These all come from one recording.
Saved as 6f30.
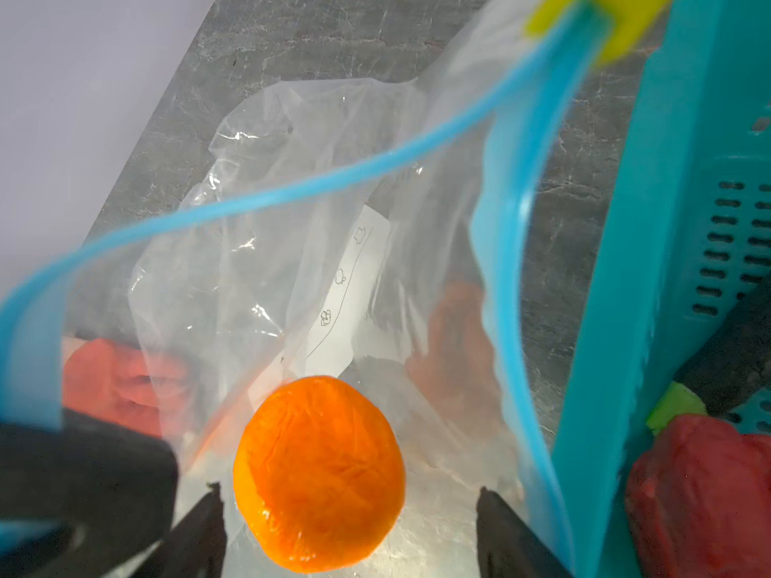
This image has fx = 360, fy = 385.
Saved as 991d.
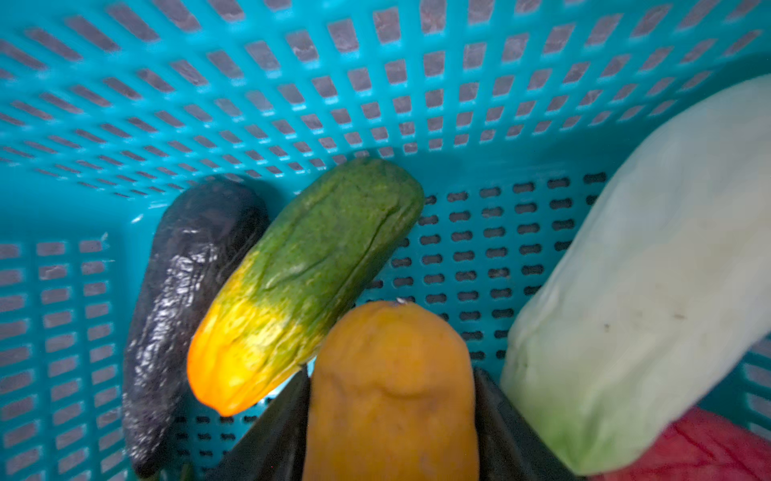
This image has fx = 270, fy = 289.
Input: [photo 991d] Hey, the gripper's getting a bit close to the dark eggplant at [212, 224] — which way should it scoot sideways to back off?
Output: Right.
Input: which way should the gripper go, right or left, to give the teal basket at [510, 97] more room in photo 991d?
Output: Left.
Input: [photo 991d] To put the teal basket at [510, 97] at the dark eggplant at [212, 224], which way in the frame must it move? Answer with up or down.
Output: Down.
